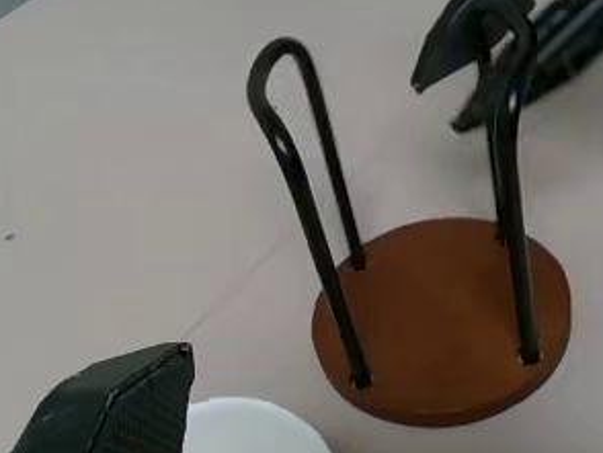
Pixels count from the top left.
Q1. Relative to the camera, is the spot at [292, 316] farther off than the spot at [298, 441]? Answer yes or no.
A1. Yes.

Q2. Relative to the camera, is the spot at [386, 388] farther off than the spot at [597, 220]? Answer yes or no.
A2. No.

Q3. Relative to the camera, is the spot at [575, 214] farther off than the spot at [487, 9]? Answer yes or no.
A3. Yes.

